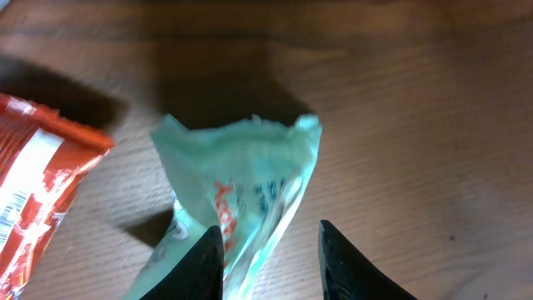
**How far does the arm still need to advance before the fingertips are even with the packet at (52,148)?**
2.2 cm

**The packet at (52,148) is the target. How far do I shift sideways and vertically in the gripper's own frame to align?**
Left: 8.2 cm, up: 2.8 cm

